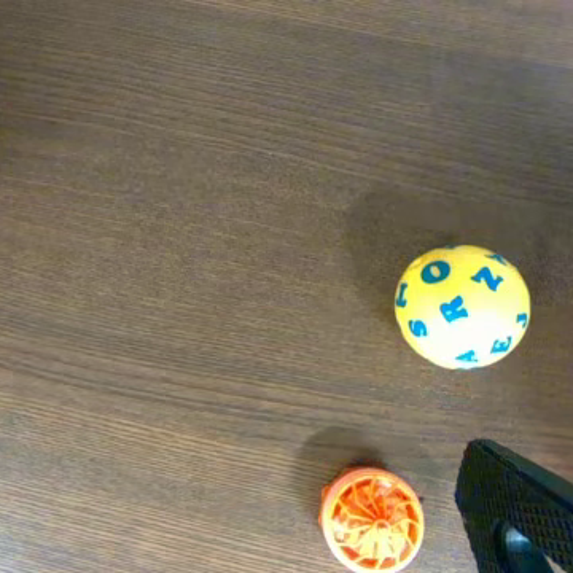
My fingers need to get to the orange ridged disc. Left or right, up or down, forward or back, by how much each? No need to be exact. right: 8 centimetres / down: 15 centimetres / forward: 12 centimetres
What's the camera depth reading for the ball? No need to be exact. 25 centimetres
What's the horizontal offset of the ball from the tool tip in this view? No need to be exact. right: 12 centimetres
